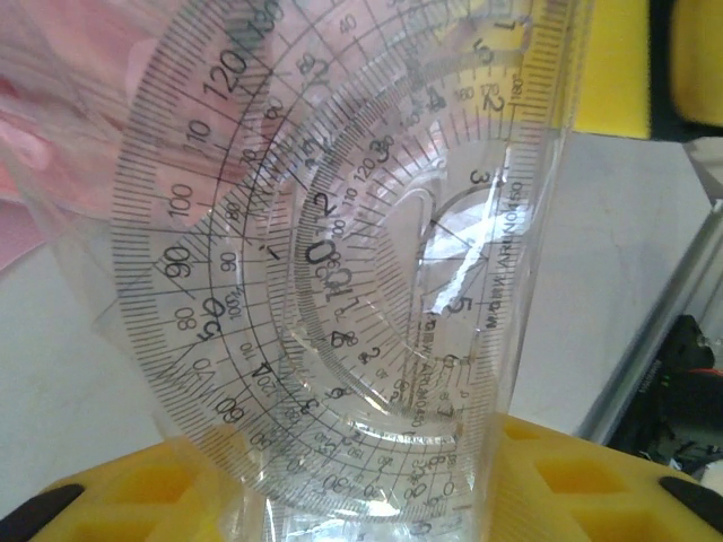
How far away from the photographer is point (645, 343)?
440mm

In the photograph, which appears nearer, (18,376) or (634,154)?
(18,376)

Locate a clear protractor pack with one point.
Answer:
(339, 260)

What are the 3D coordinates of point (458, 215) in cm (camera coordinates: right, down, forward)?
(1.8, -1.1, 8.5)

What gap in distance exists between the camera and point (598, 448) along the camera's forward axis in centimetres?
7.3

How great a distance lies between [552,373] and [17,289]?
0.369m

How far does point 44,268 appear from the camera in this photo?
211 mm

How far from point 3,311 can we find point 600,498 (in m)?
0.243

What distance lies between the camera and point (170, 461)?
0.072 meters

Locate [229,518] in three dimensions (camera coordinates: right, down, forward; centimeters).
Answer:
(-2.0, 3.8, 6.7)

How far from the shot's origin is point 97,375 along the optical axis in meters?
0.217

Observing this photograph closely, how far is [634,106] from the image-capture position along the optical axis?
125 millimetres

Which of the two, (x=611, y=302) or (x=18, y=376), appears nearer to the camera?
(x=18, y=376)

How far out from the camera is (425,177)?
0.276 feet

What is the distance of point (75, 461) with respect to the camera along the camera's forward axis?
20.9cm

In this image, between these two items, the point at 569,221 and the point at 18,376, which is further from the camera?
the point at 569,221

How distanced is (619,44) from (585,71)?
1.1cm
